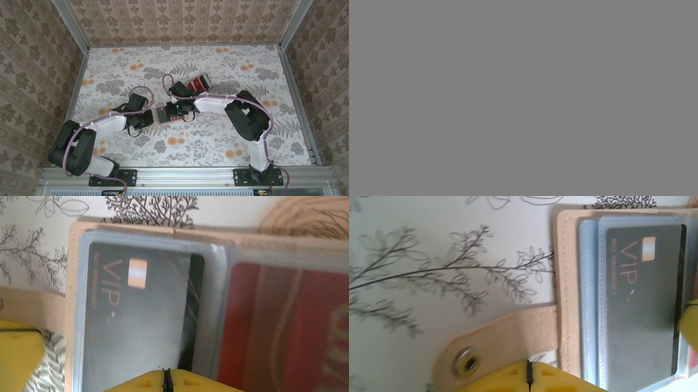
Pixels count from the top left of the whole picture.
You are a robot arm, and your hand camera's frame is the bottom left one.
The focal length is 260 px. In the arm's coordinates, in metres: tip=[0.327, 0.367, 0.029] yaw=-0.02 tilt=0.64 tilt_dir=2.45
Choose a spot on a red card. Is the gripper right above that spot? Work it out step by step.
Red card: pixel (299, 323)
Going straight down, the gripper lands at: (184, 368)
Gap right in the picture ≈ 0.043 m
Gap up in the picture ≈ 0.023 m
Picture right, in the arm's axes = (cos(yaw), sin(yaw)) = (cos(-0.02), sin(-0.02)) = (1.000, -0.020)
Picture up, in the arm's axes = (-sin(yaw), cos(yaw)) = (0.020, 1.000)
Move = gap right × picture right + gap up × picture up = 0.043 × (1.000, -0.020) + 0.023 × (0.020, 1.000) = (0.043, 0.022) m
New position = tip + move = (0.327, 0.367) + (0.043, 0.022) = (0.370, 0.389) m
Distance to move = √(0.043² + 0.022²) = 0.048 m
Lined up (within 0.02 m)? 0.048 ≥ 0.02, so no
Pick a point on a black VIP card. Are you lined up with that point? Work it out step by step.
Black VIP card: pixel (136, 317)
Going straight down, the gripper lands at: (184, 368)
Gap right in the picture ≈ -0.017 m
Gap up in the picture ≈ 0.022 m
Picture right, in the arm's axes = (cos(yaw), sin(yaw)) = (cos(-0.02), sin(-0.02)) = (1.000, -0.020)
Picture up, in the arm's axes = (-sin(yaw), cos(yaw)) = (0.020, 1.000)
Move = gap right × picture right + gap up × picture up = -0.017 × (1.000, -0.020) + 0.022 × (0.020, 1.000) = (-0.017, 0.022) m
New position = tip + move = (0.327, 0.367) + (-0.017, 0.022) = (0.310, 0.389) m
Distance to move = √((-0.017)² + 0.022²) = 0.028 m
Lined up (within 0.02 m)? 0.028 ≥ 0.02, so no
